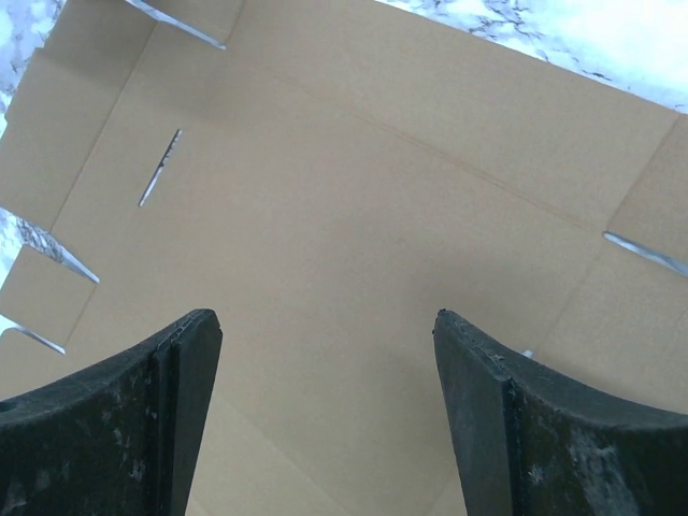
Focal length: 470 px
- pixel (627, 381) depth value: 198 millimeters
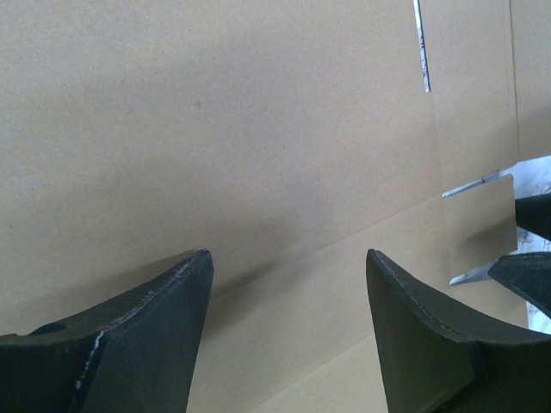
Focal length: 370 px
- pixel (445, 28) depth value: 199 millimeters
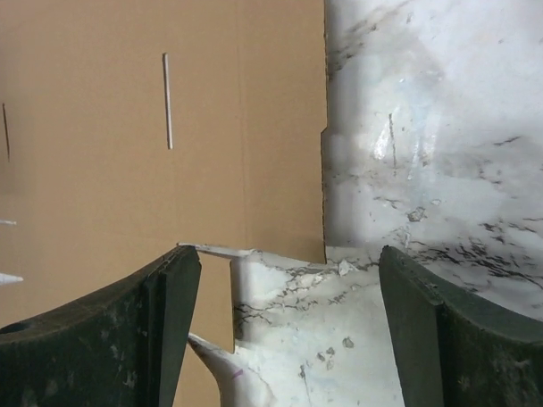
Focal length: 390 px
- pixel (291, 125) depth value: 195 millimeters
